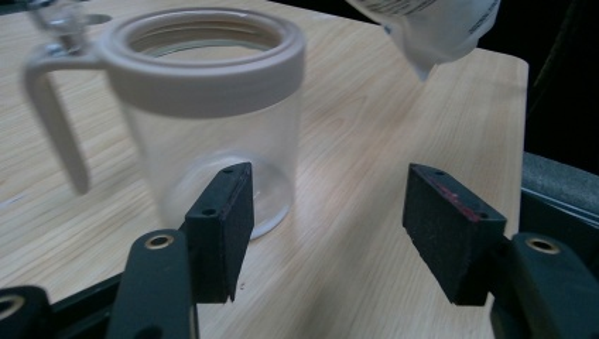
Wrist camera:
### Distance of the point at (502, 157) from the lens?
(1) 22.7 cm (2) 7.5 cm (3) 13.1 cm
(1) 22.7 cm

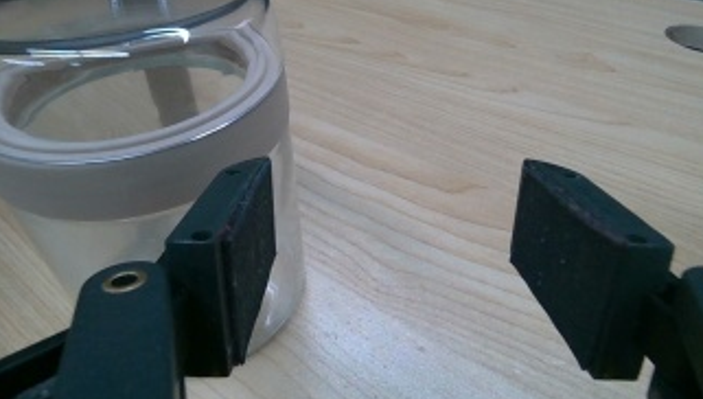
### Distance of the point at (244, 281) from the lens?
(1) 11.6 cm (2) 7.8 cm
(2) 7.8 cm

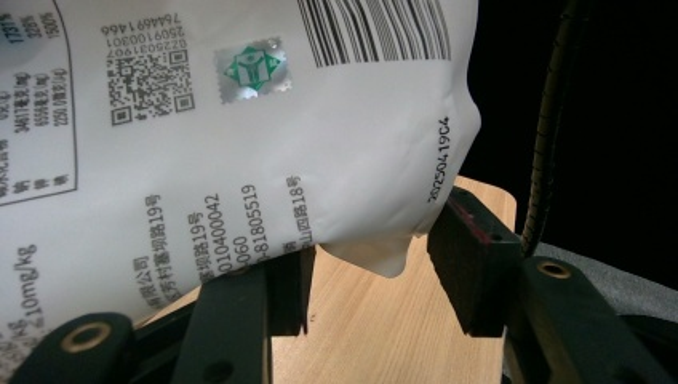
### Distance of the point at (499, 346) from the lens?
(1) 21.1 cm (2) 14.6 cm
(1) 21.1 cm

